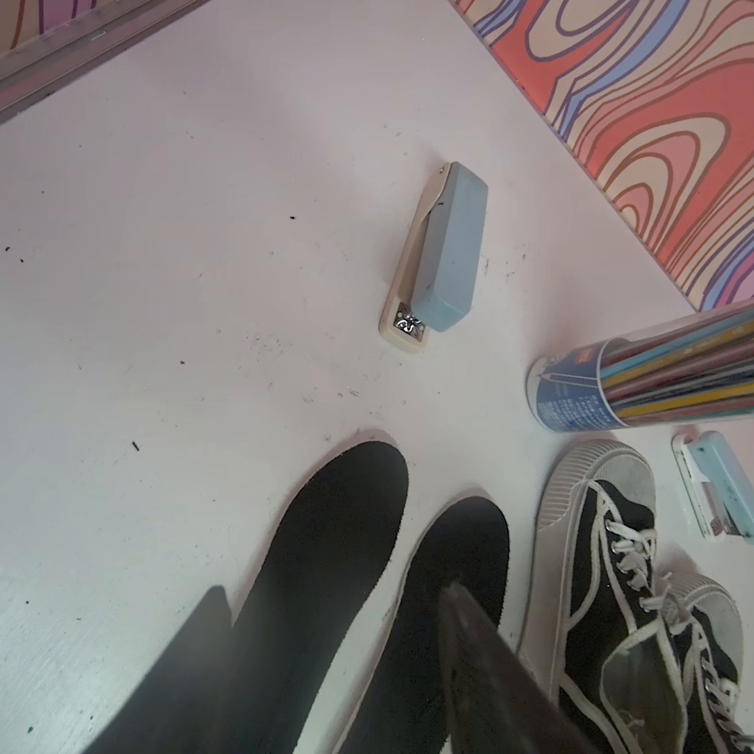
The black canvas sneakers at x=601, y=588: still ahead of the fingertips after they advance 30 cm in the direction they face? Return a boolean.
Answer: false
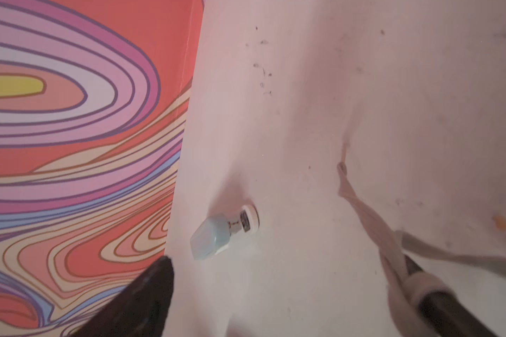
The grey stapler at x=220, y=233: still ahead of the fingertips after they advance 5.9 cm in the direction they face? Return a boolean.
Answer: true
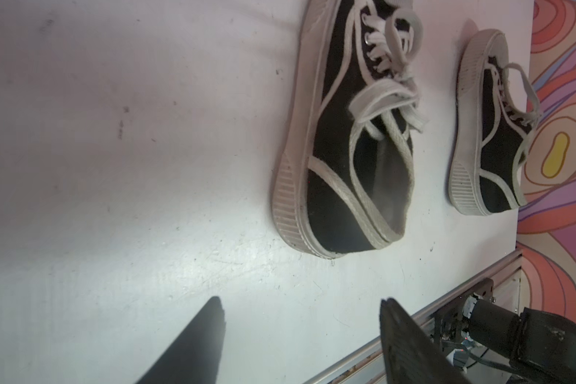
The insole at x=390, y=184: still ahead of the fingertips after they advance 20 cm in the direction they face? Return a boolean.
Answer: false
